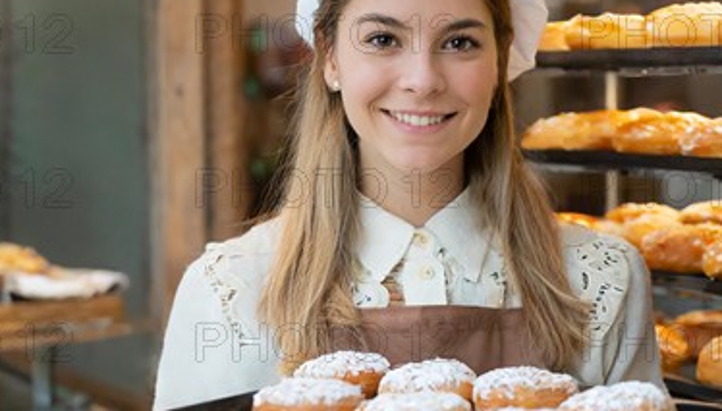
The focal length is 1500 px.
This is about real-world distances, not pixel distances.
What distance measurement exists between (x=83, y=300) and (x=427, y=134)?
2444 mm

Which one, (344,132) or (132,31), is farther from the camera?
(132,31)

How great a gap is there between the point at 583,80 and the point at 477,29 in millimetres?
2507

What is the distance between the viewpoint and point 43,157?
621cm

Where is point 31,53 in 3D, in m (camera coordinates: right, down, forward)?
(-1.34, -0.62, 6.15)

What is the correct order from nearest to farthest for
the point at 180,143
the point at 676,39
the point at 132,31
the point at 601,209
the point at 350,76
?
1. the point at 350,76
2. the point at 676,39
3. the point at 601,209
4. the point at 180,143
5. the point at 132,31

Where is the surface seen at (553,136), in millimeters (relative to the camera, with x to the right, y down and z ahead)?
(445, -161, 3468)

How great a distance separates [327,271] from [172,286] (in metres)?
2.66

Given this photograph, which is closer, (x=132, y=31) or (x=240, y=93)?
(x=240, y=93)

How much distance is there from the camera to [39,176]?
20.4 feet

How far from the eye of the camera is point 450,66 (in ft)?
7.25

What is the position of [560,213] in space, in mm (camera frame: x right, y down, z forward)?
(505, 20, 3792)

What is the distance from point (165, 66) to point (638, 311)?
2.70 m

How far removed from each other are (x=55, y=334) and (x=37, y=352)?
0.19 meters

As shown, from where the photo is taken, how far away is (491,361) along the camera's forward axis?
92.3 inches

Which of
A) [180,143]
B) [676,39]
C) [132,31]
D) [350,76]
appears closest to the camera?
[350,76]

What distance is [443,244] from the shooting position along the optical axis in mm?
2400

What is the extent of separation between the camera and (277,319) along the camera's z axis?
2321mm

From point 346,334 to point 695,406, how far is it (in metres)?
0.55

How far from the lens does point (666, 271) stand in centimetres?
325

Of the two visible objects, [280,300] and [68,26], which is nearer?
[280,300]

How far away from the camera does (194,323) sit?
234 cm

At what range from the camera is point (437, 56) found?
2211 millimetres
